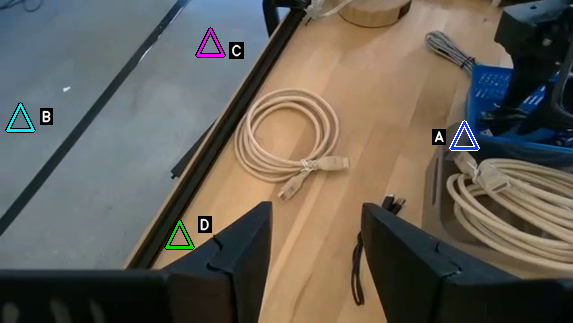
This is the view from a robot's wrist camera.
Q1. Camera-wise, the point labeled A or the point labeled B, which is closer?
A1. the point labeled A

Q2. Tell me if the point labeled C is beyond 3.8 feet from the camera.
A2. yes

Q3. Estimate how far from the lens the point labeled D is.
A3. 1.3 feet

